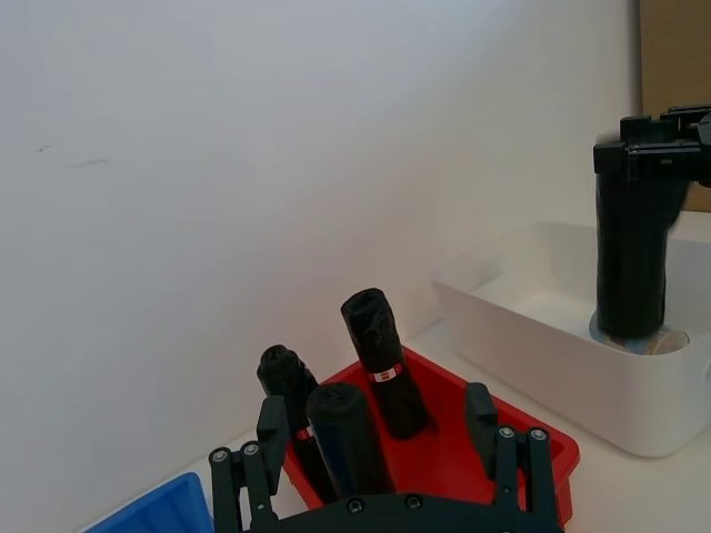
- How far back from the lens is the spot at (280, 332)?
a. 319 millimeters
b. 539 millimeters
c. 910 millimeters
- b
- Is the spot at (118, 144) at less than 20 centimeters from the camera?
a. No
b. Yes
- a
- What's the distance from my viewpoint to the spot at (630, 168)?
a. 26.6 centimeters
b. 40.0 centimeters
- a
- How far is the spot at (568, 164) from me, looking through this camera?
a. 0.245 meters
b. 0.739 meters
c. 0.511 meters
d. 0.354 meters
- b
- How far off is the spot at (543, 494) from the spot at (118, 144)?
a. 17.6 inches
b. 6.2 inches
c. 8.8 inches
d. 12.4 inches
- a
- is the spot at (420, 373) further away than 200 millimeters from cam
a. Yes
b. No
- a
